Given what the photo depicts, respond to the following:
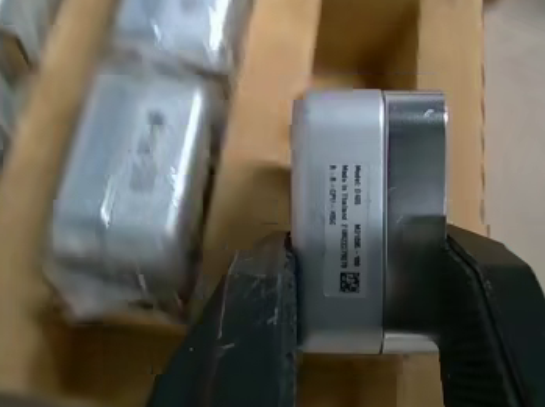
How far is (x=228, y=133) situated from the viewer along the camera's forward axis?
13.4 centimetres

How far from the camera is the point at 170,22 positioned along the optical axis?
131 mm

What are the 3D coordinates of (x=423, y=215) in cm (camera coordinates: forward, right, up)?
(9.2, 2.3, -0.2)

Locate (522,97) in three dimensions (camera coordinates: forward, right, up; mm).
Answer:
(202, 83, 35)

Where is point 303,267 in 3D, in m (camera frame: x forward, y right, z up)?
(0.095, 0.005, -0.010)

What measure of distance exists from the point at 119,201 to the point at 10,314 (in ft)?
0.097

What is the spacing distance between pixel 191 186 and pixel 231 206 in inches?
0.47

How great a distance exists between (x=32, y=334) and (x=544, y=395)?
0.295ft

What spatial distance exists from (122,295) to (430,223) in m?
0.054

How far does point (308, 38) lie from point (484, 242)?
0.078m

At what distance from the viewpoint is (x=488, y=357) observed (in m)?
0.068

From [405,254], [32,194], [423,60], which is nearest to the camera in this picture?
[405,254]

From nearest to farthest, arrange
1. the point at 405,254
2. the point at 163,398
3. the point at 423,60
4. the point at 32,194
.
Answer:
the point at 163,398
the point at 405,254
the point at 32,194
the point at 423,60

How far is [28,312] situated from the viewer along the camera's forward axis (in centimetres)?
11.6

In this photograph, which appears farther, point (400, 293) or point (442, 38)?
point (442, 38)

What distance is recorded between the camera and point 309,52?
14.9 cm

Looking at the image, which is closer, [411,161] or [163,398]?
[163,398]

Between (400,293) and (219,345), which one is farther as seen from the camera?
(400,293)

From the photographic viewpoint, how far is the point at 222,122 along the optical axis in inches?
5.25

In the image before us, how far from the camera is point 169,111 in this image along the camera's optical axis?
0.122 metres

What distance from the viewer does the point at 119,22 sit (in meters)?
0.131

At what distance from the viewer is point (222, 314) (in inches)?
2.91
